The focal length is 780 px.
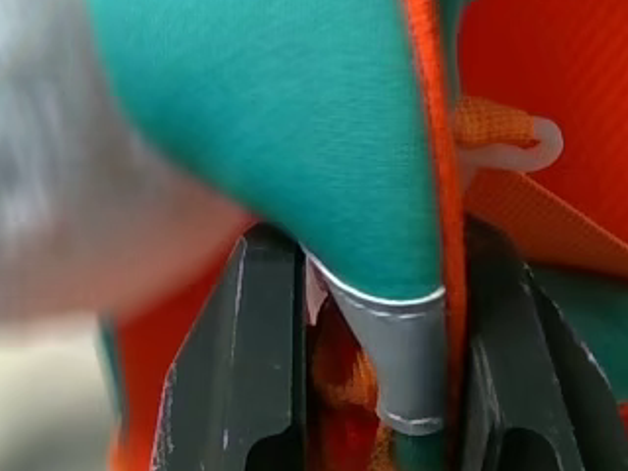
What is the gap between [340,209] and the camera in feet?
0.31

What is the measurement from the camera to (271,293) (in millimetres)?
99

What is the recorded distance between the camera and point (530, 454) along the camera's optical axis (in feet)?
0.27

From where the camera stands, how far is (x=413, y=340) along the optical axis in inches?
3.62

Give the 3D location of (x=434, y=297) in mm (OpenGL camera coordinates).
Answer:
(14, -7, -92)

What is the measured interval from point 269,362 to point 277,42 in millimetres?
40

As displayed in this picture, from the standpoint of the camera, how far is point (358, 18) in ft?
0.31

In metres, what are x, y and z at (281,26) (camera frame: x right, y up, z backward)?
(-0.004, 0.026, -0.096)

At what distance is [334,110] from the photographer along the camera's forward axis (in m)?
0.10

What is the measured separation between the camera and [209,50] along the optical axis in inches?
3.92

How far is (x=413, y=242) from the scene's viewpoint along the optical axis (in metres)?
0.09

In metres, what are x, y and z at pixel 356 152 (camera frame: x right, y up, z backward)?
(0.005, 0.010, -0.094)

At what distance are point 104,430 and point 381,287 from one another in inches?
15.04

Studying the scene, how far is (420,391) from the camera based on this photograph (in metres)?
0.09
